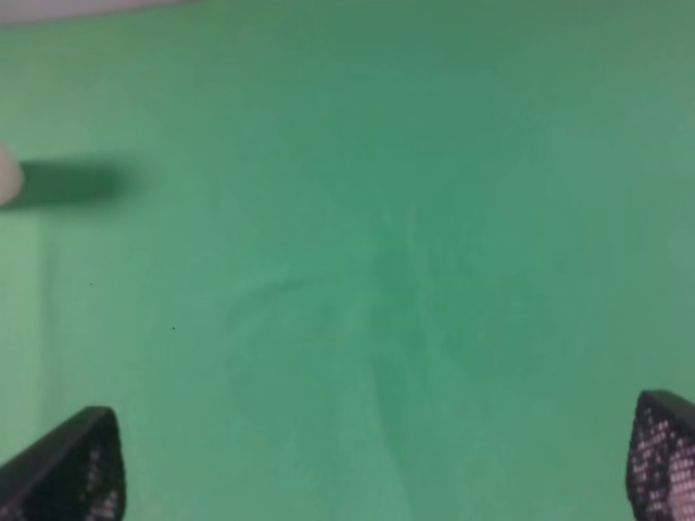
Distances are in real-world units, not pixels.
I'm wondering how far pixel (470,136) is from pixel (251,437).
27.6 cm.

I want to know how far pixel (341,480) is from the camera.
34.1 cm.

Compute the norm of the vector from pixel (341,480) to pixel (49,216).
28.7 cm.

Distance from camera: which is greater, pixel (49,216) or pixel (251,437)?
Pixel (49,216).

Work out how far pixel (213,294) is from pixel (402,382).
13.5 cm.

Give me the range from the camera to pixel (528,29).
56.9 cm.

Please tell me whether pixel (402,382) or pixel (470,136) is farther from the camera.
Pixel (470,136).

How far is pixel (213,294) from where the picture was taken?
42.0 cm.

